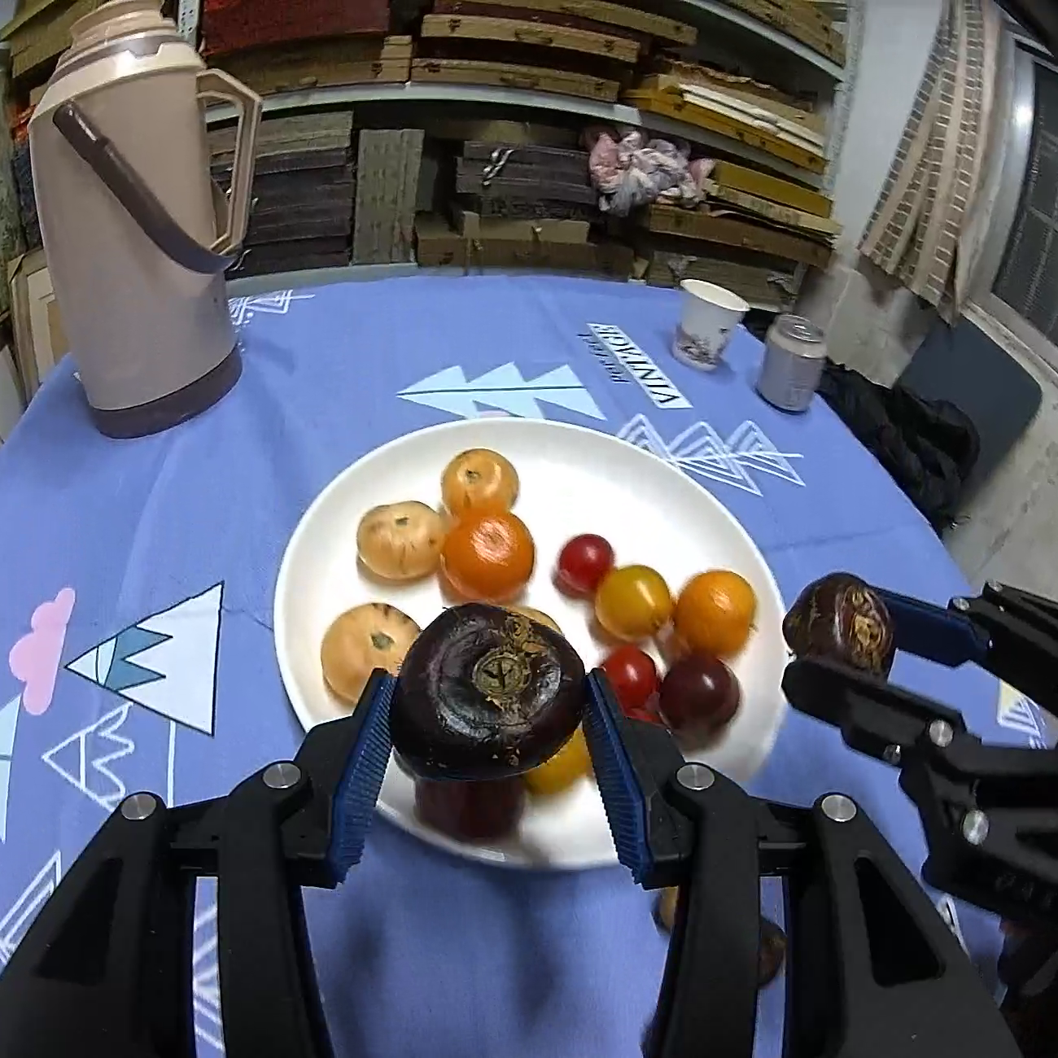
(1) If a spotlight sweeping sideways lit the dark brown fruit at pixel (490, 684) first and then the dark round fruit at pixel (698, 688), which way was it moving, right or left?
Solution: right
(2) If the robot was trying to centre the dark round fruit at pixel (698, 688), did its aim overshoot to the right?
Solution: no
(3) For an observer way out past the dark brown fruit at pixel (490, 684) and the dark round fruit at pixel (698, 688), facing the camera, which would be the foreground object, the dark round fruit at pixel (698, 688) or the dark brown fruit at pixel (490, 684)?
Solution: the dark round fruit
